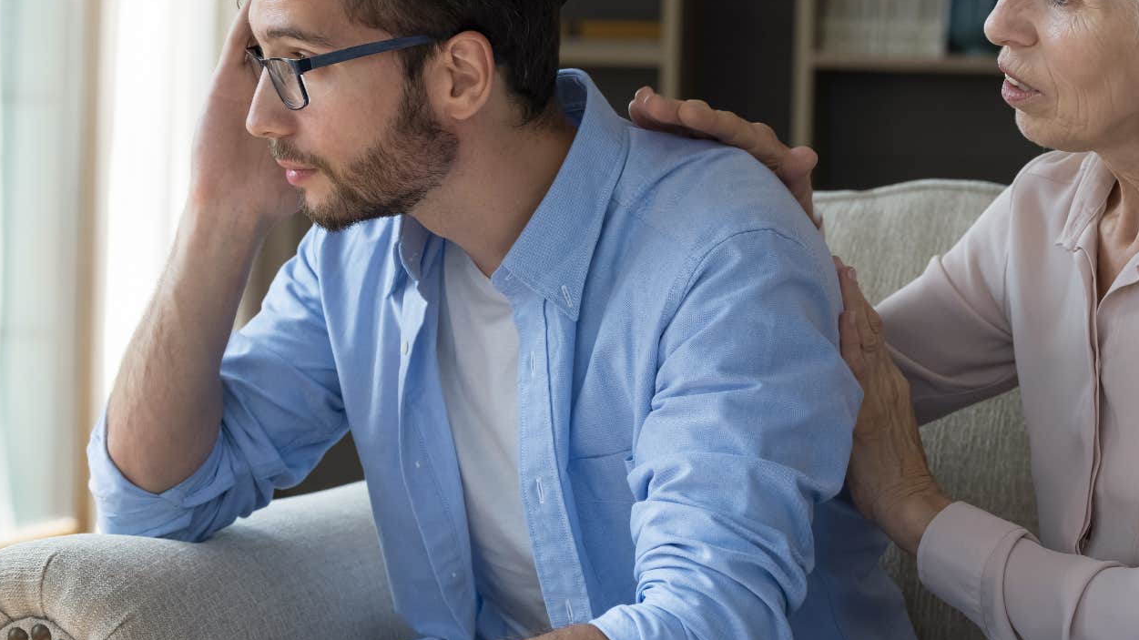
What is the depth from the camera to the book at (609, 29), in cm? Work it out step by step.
Edge pixels: (568, 29), (661, 29)
Real size parallel to the image plane ≈ 25.0 cm
Size in pixels = 661 - 568 = 93 px
Focal length ≈ 1650 px
Depth = focal length · real size / size in pixels = 1650 · 25.0 / 93 = 443.5 cm
